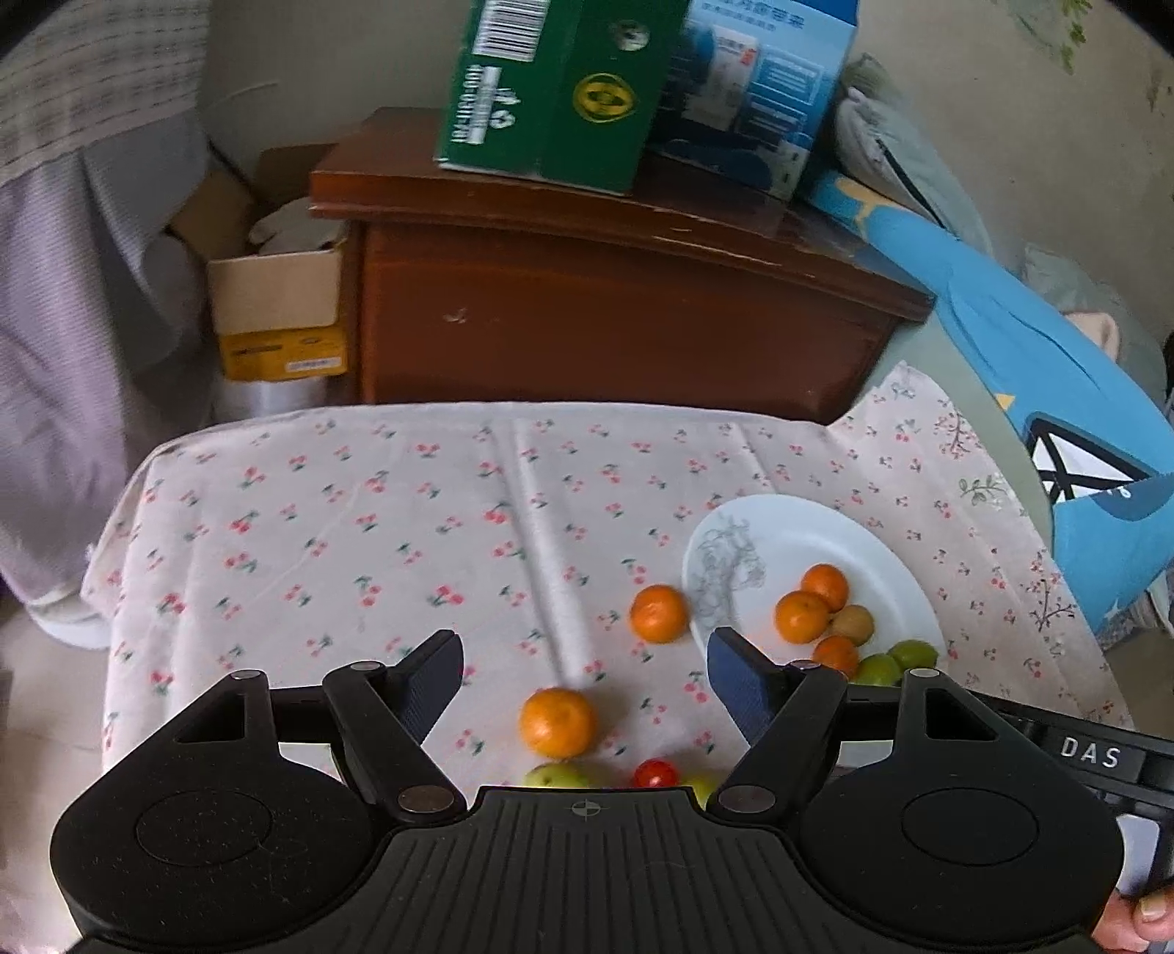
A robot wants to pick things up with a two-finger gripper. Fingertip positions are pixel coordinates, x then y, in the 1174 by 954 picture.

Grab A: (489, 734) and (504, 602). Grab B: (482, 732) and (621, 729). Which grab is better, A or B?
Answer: B

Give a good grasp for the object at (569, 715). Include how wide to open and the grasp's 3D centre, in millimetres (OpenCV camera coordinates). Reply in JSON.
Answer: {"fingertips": [[500, 699], [606, 762]], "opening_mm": 56, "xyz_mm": [-16, 101, 232]}

